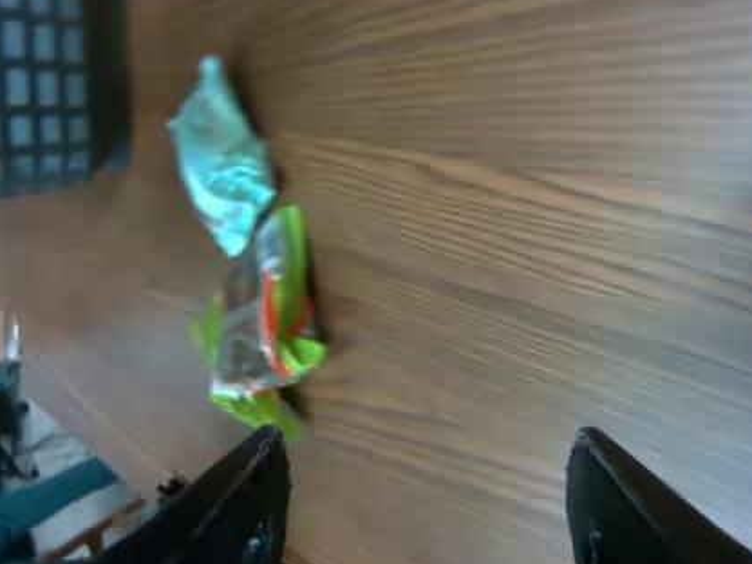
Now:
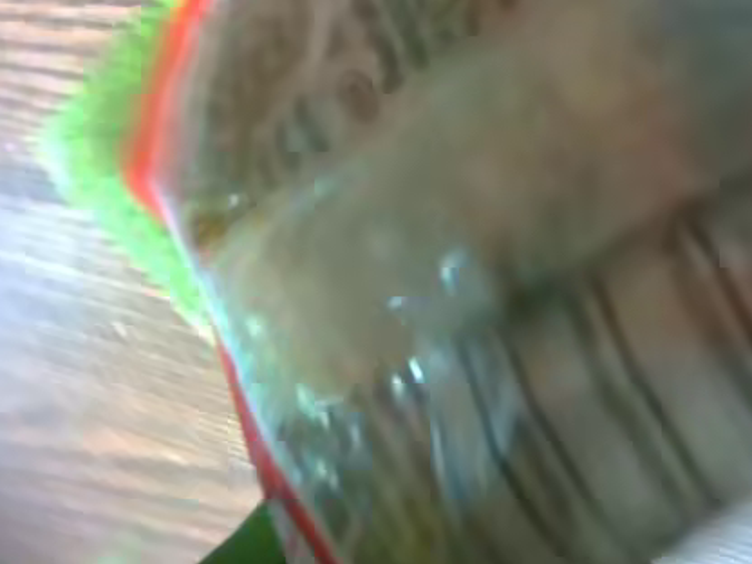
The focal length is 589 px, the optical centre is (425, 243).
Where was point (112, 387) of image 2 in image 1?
[386, 367]
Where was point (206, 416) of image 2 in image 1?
[428, 385]
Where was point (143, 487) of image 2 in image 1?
[382, 426]
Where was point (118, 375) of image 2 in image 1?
[391, 360]
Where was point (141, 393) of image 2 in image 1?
[400, 370]
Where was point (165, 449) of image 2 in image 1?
[401, 403]
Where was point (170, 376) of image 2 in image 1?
[417, 362]
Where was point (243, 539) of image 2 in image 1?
on the gripper
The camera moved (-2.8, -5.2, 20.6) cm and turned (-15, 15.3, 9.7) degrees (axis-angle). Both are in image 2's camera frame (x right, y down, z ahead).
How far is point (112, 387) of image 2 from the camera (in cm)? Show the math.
Same point in image 1: (386, 367)
Lens distortion: small
Corrected for the turn = (386, 367) rotated by (15, -15.3, -9.7) degrees = (233, 232)
Disparity in y = 232 − 387 = -155 px
Pixels from centre = 232 − 243 = -11 px
Depth = (focal length × move down − pixels from centre × move ahead) / disparity = (589 × (-5.2) − (-11) × 20.6) / (-155) = (-3062.8 − (-226.6)) / (-155) = -2836.2 / (-155) = 18.3 cm
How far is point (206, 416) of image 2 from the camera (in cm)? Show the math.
Same point in image 1: (428, 385)
Lens distortion: small
Corrected for the turn = (428, 385) rotated by (15, -15.3, -9.7) degrees = (280, 241)
Disparity in y = 241 − 416 = -175 px
Pixels from centre = 241 − 243 = -2 px
Depth = (focal length × move down − pixels from centre × move ahead) / disparity = (589 × (-5.2) − (-2) × 20.6) / (-175) = (-3062.8 − (-41.2)) / (-175) = -3021.6 / (-175) = 17.3 cm
